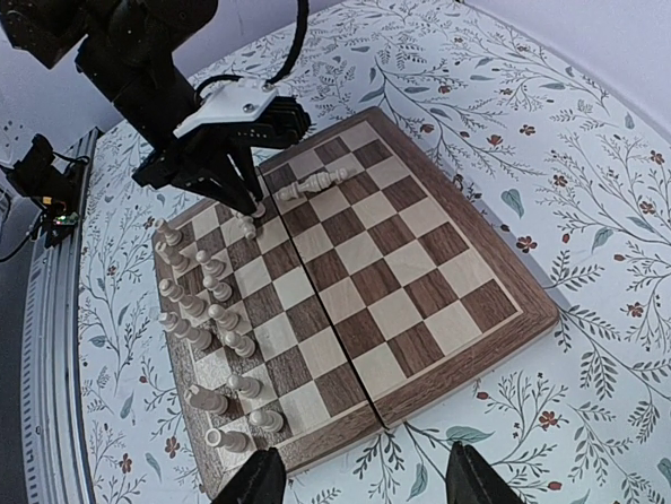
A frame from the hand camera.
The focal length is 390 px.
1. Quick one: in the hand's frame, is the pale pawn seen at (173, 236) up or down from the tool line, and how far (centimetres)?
down: 3.6 centimetres
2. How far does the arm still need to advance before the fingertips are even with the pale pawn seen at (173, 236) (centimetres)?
27.9 centimetres
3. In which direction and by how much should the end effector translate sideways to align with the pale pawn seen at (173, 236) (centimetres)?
left: 18.6 centimetres
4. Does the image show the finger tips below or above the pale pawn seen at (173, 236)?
below
